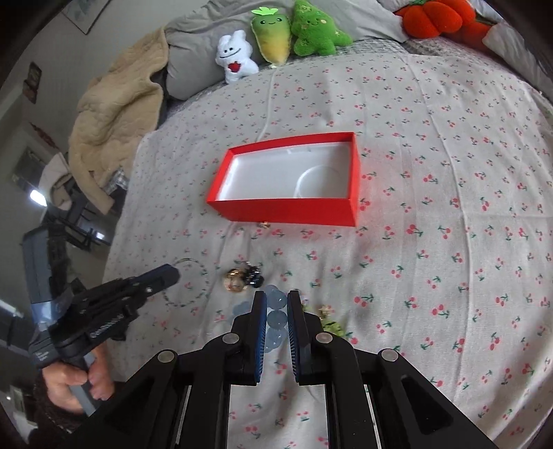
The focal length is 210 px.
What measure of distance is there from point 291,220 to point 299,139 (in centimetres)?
10.0

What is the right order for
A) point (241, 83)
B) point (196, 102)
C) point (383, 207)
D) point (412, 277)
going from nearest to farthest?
point (412, 277) → point (383, 207) → point (241, 83) → point (196, 102)

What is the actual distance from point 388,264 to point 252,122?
1.195 ft

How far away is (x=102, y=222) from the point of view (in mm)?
1463

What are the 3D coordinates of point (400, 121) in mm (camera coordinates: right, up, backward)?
(185, 184, -245)

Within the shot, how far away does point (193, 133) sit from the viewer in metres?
0.454

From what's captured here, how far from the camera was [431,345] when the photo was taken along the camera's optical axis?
0.455 feet

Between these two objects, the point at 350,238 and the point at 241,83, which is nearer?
the point at 350,238

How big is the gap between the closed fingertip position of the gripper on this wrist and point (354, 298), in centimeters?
9.5

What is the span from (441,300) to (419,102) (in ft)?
1.018

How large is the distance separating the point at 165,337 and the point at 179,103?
0.934 metres

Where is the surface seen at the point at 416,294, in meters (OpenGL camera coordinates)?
(0.129, -0.047, -0.163)

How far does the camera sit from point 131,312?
131 millimetres

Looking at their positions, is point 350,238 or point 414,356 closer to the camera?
point 414,356

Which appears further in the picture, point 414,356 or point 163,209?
point 163,209

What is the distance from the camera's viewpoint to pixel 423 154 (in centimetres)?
20.7

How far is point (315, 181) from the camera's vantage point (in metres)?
0.227

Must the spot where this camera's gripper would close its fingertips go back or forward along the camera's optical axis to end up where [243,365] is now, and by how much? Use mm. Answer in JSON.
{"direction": "back", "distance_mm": 66}

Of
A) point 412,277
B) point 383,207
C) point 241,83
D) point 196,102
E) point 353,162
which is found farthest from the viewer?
point 196,102

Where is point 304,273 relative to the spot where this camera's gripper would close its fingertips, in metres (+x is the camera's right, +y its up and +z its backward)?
(0.027, 0.005, -0.094)

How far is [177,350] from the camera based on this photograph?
0.240 metres

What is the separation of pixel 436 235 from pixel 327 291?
129 millimetres

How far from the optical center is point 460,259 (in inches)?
5.98

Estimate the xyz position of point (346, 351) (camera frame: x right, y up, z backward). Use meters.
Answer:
(0.024, -0.038, -0.065)

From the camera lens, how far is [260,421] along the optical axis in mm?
161

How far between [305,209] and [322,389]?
0.177 meters

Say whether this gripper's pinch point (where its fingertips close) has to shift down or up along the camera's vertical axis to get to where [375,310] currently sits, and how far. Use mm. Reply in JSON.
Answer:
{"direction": "down", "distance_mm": 25}
